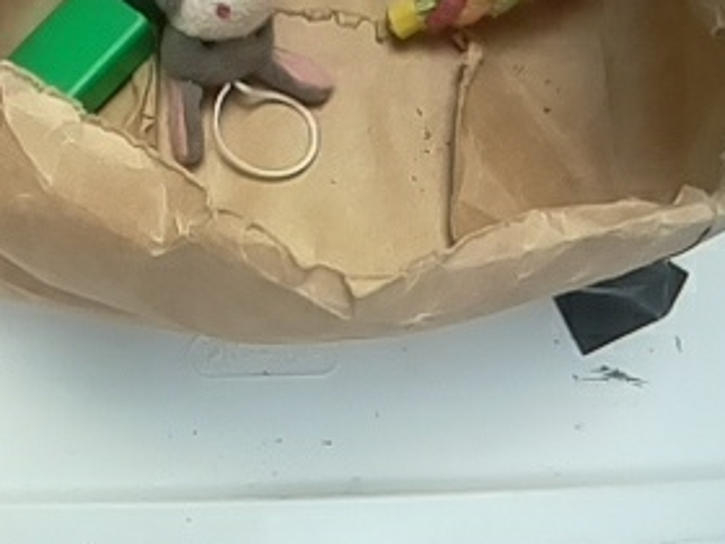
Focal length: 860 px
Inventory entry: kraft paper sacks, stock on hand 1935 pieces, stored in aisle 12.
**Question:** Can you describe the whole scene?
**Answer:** An open, crumpled brown paper container sits on a white surface scattered with dark specks. Inside are a green block-shaped object, a grey and white plush toy with pink details, a pale ring and a partly visible colourful item with a yellow end. A dark, angular piece sticks out from beneath the container on the right.

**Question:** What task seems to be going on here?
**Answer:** Small items seem to be being put into or taken out of an open brown paper container.

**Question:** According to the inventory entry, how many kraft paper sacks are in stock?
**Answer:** 1935 pieces

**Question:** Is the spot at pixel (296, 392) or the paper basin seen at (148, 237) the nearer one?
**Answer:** the paper basin seen at (148, 237)

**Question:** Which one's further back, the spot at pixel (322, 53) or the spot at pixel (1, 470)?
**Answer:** the spot at pixel (322, 53)

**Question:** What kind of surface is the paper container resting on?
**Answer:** A smooth white surface

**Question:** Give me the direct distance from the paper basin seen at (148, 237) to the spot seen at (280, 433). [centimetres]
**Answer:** 14.0 cm

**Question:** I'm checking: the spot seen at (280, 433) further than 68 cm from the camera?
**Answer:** nope

